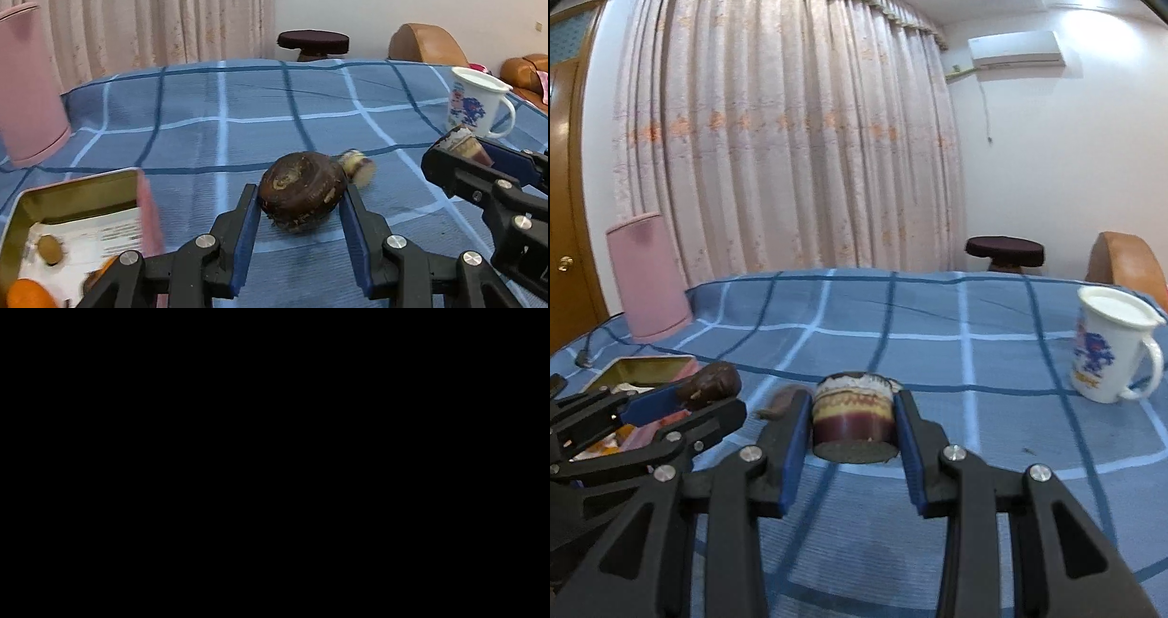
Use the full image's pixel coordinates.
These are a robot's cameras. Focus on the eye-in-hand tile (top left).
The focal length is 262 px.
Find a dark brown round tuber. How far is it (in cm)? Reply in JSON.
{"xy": [302, 186], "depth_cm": 10.5}
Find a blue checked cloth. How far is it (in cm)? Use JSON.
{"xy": [219, 138], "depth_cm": 31.8}
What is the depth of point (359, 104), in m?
0.41
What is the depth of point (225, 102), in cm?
38.3
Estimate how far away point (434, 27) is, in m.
1.39
